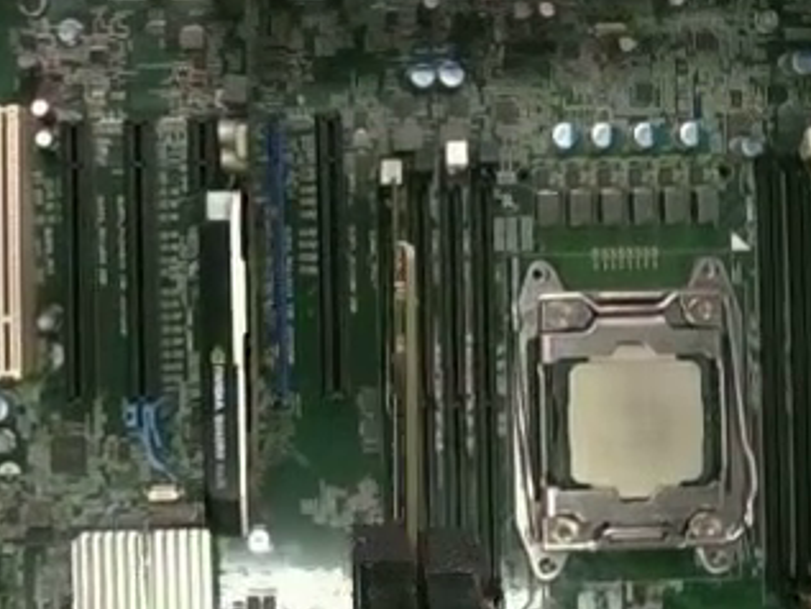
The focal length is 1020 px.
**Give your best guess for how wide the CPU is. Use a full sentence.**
The CPU is roughly 1.8 inches across.

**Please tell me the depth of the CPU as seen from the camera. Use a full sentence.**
From where the picture was taken, the CPU is about 12.7 inches away.

